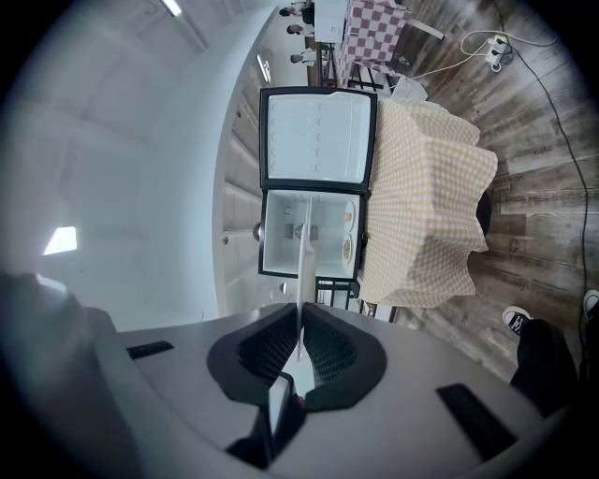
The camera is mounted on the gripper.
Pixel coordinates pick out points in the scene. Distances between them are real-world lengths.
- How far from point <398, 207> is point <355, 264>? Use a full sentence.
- The real-world distance between point <355, 264> and point <398, 207> is approximately 12.7 in.
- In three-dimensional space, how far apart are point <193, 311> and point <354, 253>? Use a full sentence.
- As the crow flies, point <193, 311> to point <354, 253> is 93.9 in.
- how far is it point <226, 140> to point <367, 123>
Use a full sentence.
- The distance separating point <226, 140> and point <367, 123> is roughly 73.1 in.
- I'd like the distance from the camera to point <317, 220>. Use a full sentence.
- From where the picture was taken, point <317, 220> is about 32.3 in away.
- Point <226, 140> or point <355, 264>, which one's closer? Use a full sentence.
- Looking at point <355, 264> and point <226, 140>, what sits nearer the lens is point <355, 264>.
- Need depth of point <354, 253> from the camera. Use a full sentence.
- From the look of it, point <354, 253> is 24.0 in from the camera.
